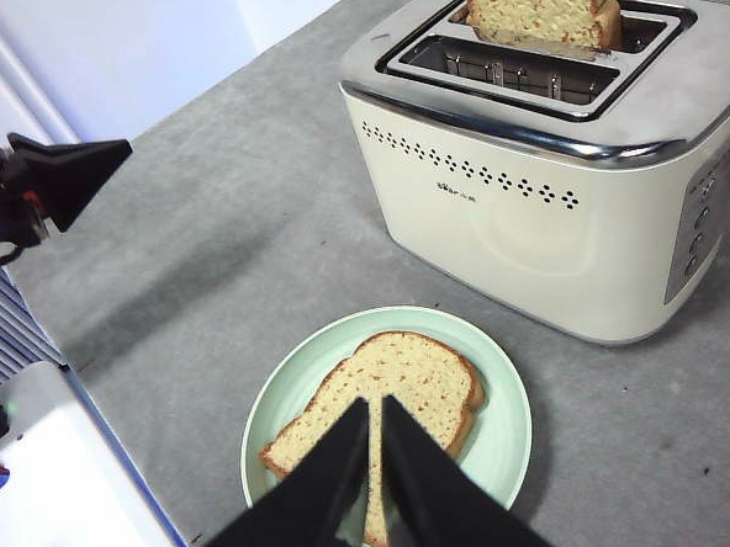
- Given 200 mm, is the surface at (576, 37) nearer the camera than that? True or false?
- False.
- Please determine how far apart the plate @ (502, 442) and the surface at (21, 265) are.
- 593 mm.
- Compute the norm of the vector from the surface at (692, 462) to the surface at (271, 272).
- 376 mm.
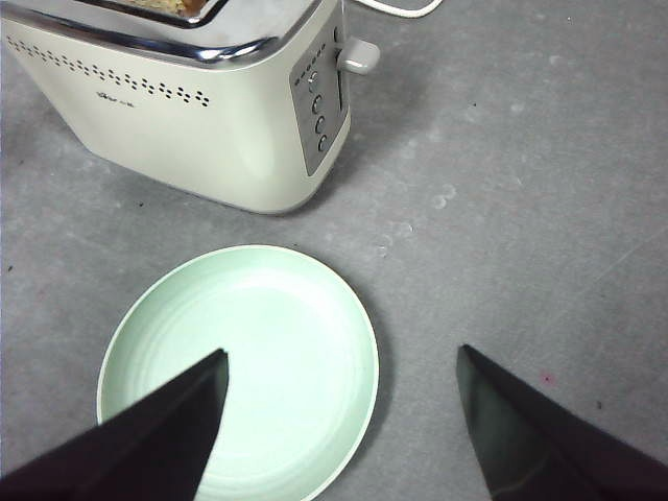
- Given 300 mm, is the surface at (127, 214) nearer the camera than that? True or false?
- False.
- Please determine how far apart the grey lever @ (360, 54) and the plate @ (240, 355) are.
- 245 mm.
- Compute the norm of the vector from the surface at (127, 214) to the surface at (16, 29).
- 170 mm.
